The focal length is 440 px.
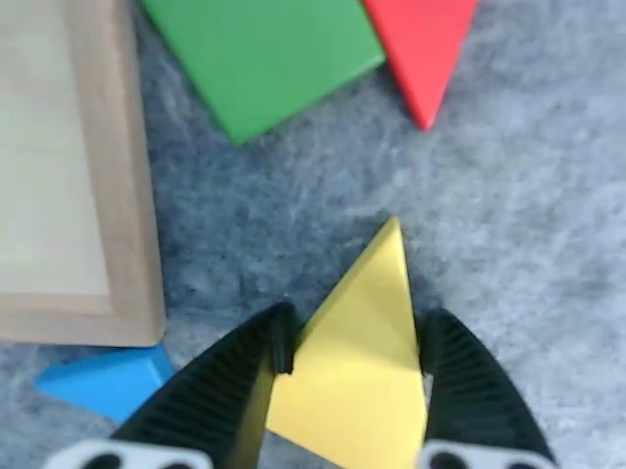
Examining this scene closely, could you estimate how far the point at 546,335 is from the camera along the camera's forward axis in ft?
0.393

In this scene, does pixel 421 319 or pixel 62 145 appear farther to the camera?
pixel 421 319

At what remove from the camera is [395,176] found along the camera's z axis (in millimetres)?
100

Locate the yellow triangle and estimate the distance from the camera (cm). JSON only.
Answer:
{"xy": [357, 392], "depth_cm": 11.6}

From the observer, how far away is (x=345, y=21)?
79 millimetres

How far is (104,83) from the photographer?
3.26 inches

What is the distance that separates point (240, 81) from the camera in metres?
0.083

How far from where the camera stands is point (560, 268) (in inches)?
4.35

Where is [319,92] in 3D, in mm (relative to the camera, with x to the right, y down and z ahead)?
(-1, -27, 84)

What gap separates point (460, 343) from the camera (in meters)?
0.101

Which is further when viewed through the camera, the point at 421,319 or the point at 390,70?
the point at 421,319

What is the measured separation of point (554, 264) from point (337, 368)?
60 millimetres

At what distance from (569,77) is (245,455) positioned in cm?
10.0

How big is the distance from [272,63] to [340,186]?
1.23 inches

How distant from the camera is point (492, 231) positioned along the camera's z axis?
0.106 meters

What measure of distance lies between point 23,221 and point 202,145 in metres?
0.046

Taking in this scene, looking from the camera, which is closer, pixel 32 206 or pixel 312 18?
pixel 312 18

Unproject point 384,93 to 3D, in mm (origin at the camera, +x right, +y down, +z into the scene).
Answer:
(13, -30, 92)
